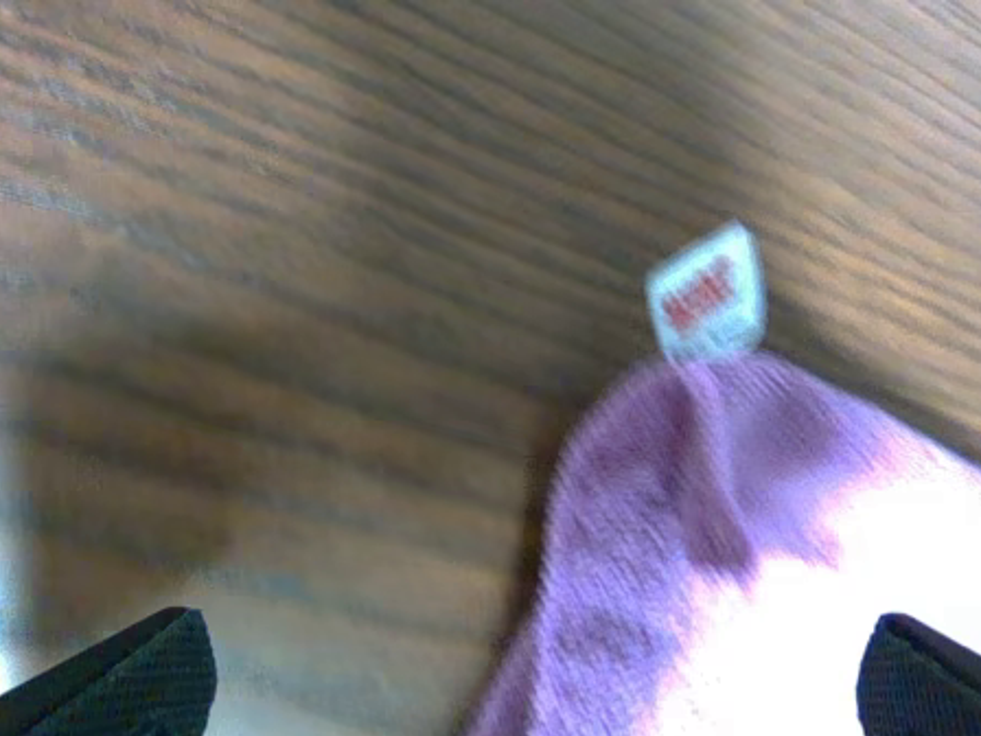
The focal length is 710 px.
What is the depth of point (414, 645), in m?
0.13
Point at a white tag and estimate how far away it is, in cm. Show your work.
Pixel: (706, 294)
Opposite edges: (699, 242), (713, 355)
Size in pixels = √((713 - 699)² + (355 - 242)²) = 114 px
Actual size ≈ 2.4 cm
Distance from the camera = focal length · actual size / size in pixels = 710 · 2.4 / 114 = 14.9 cm
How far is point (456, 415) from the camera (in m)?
0.13
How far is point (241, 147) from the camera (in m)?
0.11
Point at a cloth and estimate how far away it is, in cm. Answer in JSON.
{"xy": [765, 518], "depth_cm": 14.9}
